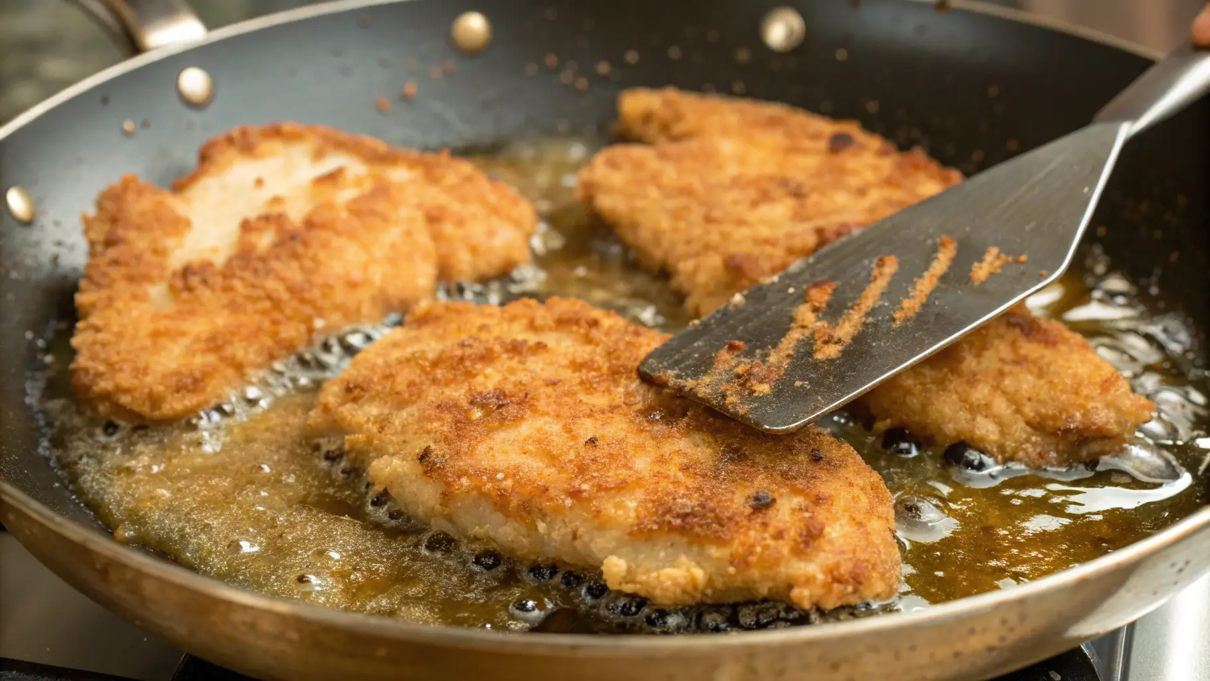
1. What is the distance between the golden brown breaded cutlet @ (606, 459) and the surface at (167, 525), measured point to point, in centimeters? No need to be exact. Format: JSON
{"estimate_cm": 10}
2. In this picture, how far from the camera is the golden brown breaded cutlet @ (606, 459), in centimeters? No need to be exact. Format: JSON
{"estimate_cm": 33}
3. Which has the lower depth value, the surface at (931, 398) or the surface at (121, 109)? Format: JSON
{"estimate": "surface at (931, 398)"}
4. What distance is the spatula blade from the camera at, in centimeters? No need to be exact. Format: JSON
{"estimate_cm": 39}
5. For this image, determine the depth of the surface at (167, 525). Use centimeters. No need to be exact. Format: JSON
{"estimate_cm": 35}
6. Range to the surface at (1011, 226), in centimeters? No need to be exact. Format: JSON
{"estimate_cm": 39}
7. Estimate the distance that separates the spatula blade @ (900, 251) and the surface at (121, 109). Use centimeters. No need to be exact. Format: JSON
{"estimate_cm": 23}
